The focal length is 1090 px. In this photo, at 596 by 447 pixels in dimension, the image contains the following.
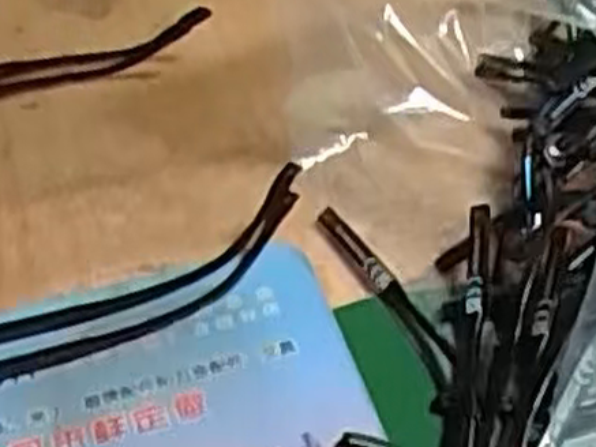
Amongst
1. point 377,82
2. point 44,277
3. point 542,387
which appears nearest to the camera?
point 542,387

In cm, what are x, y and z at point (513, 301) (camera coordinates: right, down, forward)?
(7.4, 2.7, 37.4)

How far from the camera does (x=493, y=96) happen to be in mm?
454

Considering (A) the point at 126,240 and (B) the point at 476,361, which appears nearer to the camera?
(B) the point at 476,361

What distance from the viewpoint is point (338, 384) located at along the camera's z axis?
14.17 inches

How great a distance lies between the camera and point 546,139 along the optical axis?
0.41 meters

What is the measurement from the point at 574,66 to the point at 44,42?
0.23 m

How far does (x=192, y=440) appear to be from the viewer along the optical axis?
1.131 ft

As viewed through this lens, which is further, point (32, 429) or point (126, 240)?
point (126, 240)

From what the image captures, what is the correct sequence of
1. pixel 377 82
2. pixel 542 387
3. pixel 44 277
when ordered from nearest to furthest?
1. pixel 542 387
2. pixel 44 277
3. pixel 377 82

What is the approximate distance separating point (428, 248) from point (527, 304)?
4.8cm

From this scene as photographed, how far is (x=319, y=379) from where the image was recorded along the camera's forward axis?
0.36 metres

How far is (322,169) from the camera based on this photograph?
16.77 inches

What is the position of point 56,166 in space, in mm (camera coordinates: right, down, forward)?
(-97, -23, 435)

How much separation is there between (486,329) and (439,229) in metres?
0.05

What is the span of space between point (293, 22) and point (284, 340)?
16.7 cm

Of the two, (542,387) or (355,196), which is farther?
(355,196)

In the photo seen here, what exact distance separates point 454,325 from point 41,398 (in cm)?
14.1

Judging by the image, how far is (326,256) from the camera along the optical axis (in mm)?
405

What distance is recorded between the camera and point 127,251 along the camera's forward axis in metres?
0.40

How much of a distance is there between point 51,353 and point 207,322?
5.4 centimetres

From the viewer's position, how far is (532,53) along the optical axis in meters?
0.47

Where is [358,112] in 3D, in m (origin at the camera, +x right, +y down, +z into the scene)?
(0.025, -0.046, 0.452)
